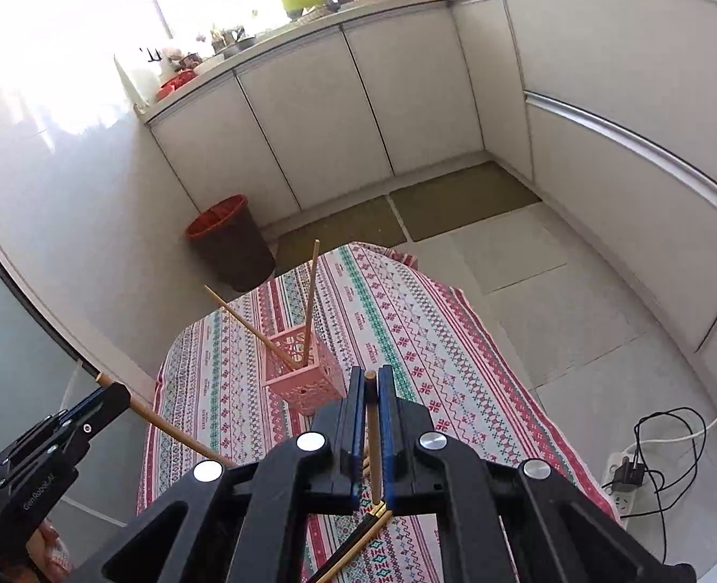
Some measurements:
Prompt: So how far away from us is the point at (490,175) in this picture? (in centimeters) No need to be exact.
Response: ~120 centimetres

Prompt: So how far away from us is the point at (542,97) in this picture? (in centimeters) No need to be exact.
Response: ~65 centimetres

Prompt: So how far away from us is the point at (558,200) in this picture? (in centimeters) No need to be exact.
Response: ~81 centimetres

